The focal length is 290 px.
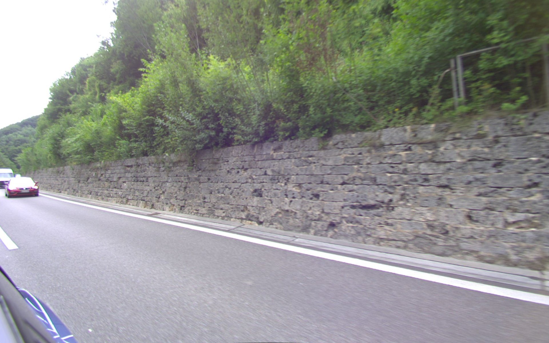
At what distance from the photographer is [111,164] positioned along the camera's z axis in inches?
641

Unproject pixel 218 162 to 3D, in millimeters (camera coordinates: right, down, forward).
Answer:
(-1704, -265, 9315)

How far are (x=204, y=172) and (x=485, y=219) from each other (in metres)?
7.84

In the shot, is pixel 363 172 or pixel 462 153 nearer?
pixel 462 153

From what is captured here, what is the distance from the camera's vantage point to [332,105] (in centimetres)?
676

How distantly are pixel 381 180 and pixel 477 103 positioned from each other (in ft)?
6.95

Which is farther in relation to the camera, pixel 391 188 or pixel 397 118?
pixel 397 118

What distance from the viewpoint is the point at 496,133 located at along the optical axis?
463 centimetres

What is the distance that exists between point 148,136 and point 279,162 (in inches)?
343

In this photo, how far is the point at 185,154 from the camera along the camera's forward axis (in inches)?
426

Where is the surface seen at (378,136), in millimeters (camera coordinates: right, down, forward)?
(2263, -697, 5953)

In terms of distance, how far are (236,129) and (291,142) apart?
9.21ft

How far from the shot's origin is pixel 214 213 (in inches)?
348

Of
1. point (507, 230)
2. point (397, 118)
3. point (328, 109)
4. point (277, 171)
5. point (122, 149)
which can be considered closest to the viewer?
point (507, 230)

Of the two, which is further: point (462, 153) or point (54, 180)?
point (54, 180)

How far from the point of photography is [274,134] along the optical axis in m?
8.29

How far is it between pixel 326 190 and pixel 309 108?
2.48m

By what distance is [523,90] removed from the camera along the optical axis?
4.85 meters

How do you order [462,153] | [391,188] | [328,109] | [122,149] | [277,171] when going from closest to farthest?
1. [462,153]
2. [391,188]
3. [328,109]
4. [277,171]
5. [122,149]

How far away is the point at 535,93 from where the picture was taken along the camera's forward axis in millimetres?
4380

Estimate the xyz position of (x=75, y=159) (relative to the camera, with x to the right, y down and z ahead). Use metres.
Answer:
(-14.38, -0.79, 21.12)

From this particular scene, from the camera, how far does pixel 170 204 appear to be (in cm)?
1077

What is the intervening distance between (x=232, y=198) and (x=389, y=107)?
4847 millimetres
